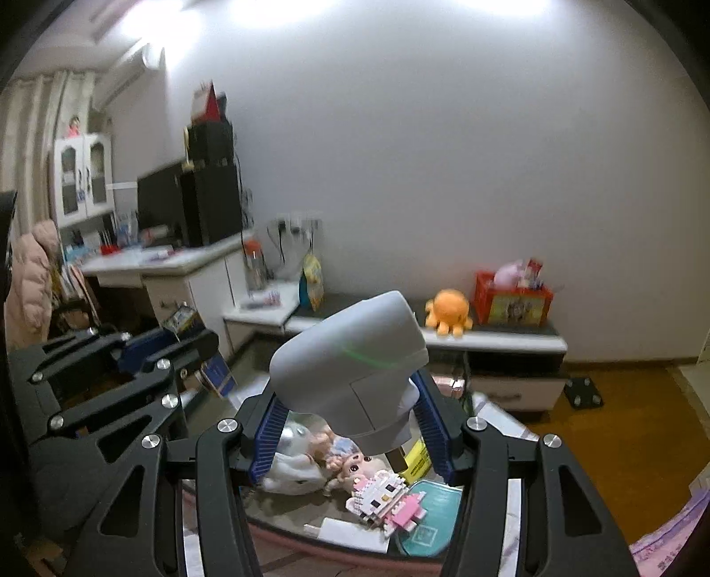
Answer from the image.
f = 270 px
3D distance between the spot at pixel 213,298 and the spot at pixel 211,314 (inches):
3
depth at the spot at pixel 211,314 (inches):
41
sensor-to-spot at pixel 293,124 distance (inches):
42
